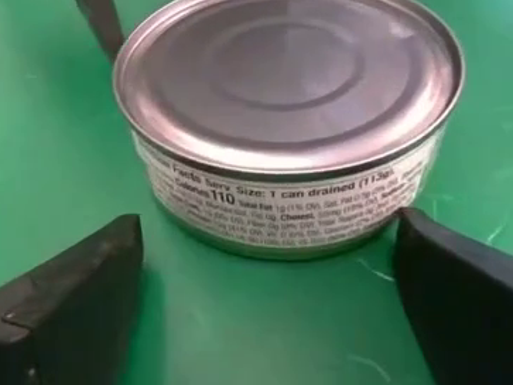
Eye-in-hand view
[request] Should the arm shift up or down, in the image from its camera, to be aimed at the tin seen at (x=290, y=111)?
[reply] Up
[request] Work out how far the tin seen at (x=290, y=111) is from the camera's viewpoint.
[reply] About 3.8 inches
